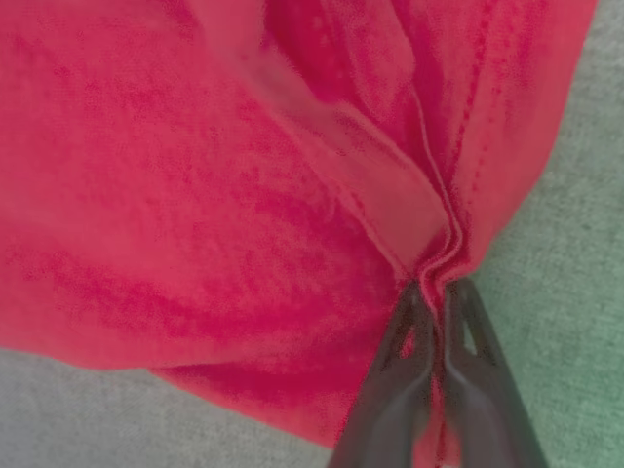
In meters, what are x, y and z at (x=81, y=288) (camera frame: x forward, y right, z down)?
(0.131, -0.054, 0.013)

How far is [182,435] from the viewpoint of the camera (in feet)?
0.488

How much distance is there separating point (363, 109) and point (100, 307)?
82 millimetres

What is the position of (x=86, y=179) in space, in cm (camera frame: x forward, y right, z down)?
(11.7, -4.8, -1.2)

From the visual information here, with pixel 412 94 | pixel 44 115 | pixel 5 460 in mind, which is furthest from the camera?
pixel 5 460

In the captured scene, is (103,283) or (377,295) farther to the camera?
(103,283)

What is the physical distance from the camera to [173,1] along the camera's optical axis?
0.097 metres

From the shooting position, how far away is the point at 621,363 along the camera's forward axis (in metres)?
0.090

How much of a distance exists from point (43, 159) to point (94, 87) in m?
0.022

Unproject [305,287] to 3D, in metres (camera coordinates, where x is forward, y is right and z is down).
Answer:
(0.106, -0.001, 0.011)

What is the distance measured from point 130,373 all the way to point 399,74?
0.371 ft

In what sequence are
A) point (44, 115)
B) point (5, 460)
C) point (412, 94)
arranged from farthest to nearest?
point (5, 460), point (44, 115), point (412, 94)

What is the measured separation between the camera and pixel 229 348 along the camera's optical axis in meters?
0.118

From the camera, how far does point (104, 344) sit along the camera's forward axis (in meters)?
0.131

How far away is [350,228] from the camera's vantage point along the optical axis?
3.86 inches

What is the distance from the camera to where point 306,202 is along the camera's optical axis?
0.101 metres

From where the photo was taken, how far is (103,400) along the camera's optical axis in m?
0.158

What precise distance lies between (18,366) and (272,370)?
94 millimetres

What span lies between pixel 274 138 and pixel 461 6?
4.4 cm

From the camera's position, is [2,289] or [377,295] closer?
[377,295]

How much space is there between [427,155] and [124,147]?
0.065 m

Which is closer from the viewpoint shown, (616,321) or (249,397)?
(616,321)

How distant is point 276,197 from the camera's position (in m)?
0.103
